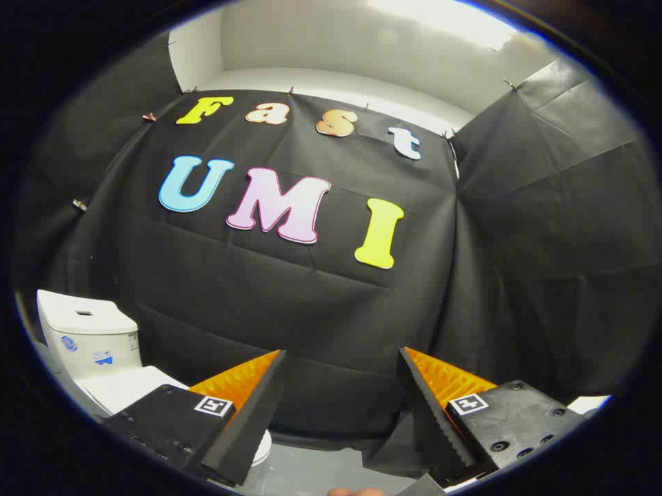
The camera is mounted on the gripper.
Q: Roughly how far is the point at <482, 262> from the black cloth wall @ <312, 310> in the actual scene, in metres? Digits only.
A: 0.704
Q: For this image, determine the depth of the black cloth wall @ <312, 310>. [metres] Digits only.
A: 0.783
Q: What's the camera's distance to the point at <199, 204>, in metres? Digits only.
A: 0.831
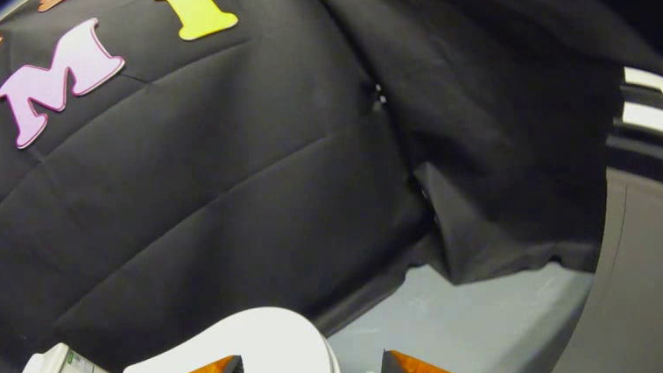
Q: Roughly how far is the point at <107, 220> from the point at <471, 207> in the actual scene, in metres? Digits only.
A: 0.986
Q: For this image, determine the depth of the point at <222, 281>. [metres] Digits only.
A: 0.690
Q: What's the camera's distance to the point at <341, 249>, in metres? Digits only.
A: 0.847
